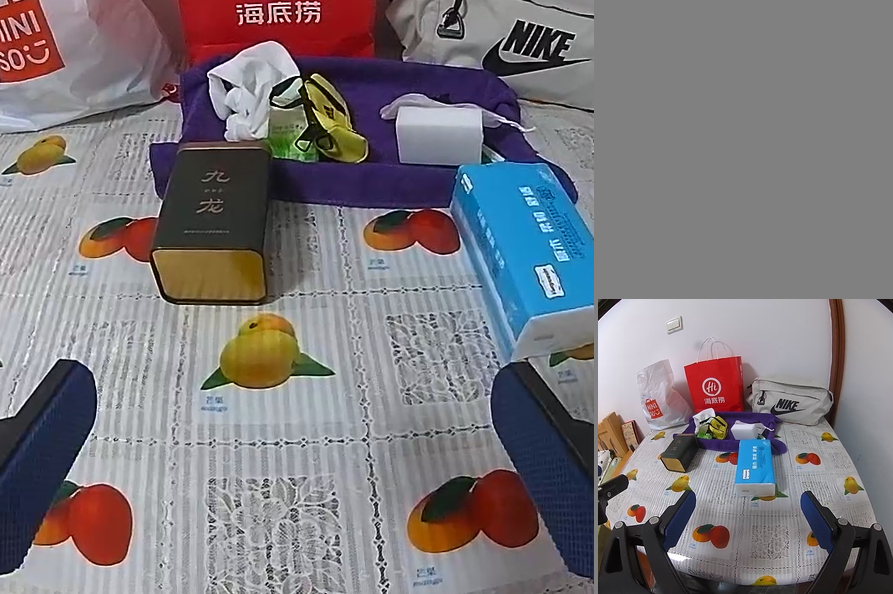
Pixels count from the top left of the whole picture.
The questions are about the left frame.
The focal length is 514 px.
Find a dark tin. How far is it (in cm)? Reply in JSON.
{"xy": [210, 220], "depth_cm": 35.4}
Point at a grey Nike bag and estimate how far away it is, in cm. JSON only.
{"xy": [520, 27], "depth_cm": 53.9}
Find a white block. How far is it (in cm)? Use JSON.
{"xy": [435, 135], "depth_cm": 45.4}
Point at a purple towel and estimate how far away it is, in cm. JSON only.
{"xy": [370, 177], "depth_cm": 43.6}
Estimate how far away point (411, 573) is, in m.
0.235
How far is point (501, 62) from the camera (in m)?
0.561
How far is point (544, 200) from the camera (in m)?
0.369
